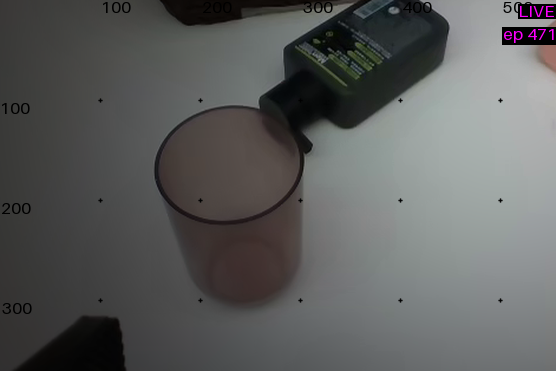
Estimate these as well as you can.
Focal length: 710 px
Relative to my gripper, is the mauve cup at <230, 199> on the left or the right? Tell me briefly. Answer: Hmm, left.
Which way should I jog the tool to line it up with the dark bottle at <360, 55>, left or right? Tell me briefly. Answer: Right, judging by the image.
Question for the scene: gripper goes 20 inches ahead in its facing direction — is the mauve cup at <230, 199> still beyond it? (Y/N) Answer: N.
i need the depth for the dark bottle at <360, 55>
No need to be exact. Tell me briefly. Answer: 18 inches from the camera.
